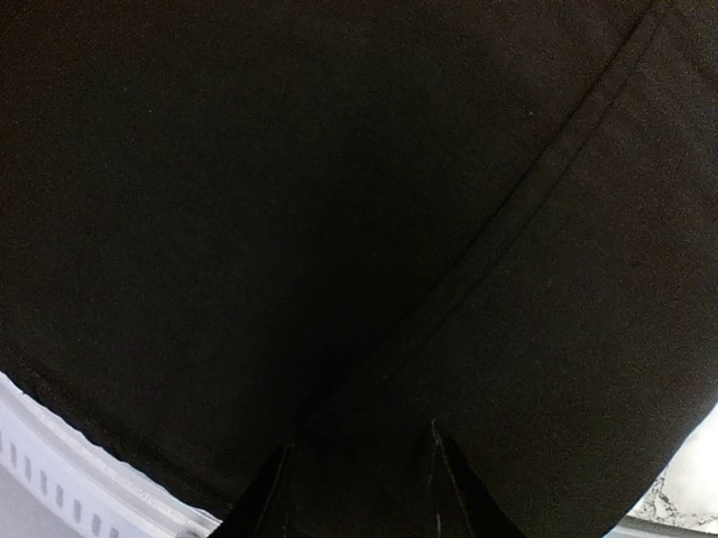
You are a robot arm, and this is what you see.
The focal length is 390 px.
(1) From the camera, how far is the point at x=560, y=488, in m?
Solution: 0.092 metres
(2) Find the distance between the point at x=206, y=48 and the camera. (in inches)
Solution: 3.4 inches
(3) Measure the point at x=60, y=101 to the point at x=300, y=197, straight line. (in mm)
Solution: 90 millimetres
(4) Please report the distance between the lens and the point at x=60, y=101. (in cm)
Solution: 9.3 centimetres
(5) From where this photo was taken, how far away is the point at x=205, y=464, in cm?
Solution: 9.7 centimetres
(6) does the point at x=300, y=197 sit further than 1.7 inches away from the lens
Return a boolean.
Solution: True
